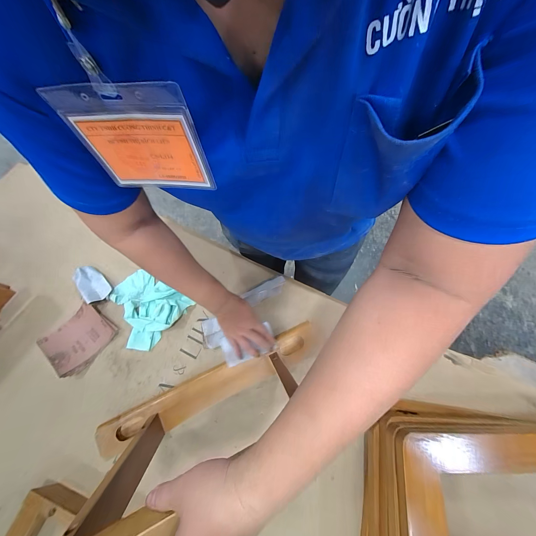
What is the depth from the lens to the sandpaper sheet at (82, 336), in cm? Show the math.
Opposite edges: (50, 365), (107, 318)
True size parallel to the image plane ≈ 17.4 cm
Apparent size = √((107 - 50)² + (365 - 318)²) = 74 px
Focal length ≈ 230 px
Depth = focal length × true size / apparent size = 230 × 17.4 / 74 = 54.1 cm
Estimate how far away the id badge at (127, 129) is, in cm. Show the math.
Opposite edges: (37, 90), (215, 187)
True size parallel to the image plane ≈ 15.7 cm
Apparent size = √((215 - 37)² + (187 - 90)²) = 203 px
Depth = focal length × true size / apparent size = 230 × 15.7 / 203 = 17.8 cm
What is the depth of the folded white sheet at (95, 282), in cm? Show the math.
Opposite edges: (83, 266), (101, 301)
True size parallel to the image plane ≈ 10.0 cm
Apparent size = √((101 - 83)² + (301 - 266)²) = 39 px
Depth = focal length × true size / apparent size = 230 × 10.0 / 39 = 59.0 cm
